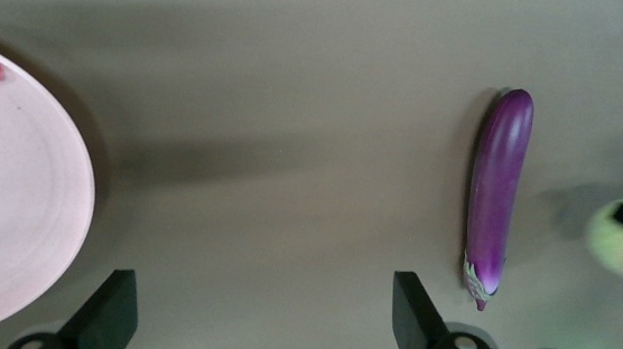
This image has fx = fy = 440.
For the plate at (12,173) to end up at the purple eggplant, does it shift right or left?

Right

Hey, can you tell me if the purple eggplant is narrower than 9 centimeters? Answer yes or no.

Yes

